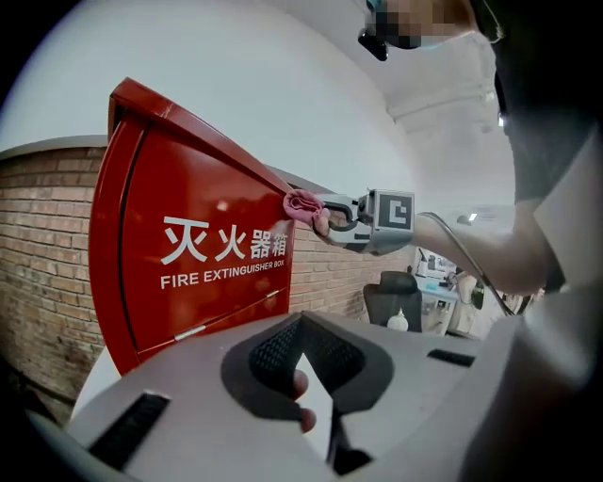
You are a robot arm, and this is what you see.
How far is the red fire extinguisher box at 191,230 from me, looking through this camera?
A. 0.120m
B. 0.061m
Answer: A
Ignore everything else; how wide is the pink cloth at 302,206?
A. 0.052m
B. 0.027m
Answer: A
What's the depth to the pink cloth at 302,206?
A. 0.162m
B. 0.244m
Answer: B
